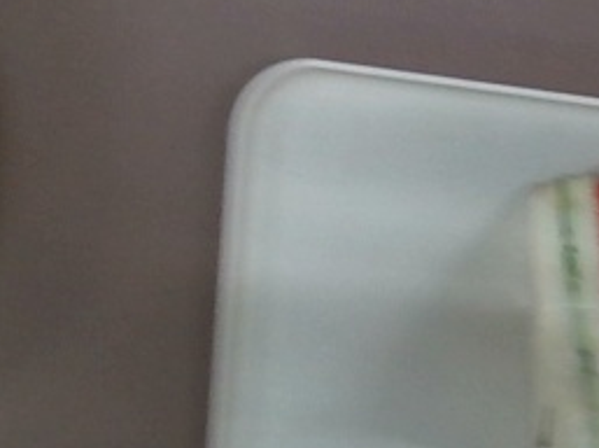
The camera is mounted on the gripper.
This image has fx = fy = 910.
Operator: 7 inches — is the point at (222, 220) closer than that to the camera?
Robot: no
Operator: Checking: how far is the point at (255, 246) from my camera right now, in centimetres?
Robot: around 40.9 centimetres
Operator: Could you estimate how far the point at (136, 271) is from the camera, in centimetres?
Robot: around 42.6 centimetres
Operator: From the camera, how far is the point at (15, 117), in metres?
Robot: around 0.416 metres
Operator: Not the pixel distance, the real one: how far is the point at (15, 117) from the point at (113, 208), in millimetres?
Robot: around 57 millimetres
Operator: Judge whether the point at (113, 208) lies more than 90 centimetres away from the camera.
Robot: no
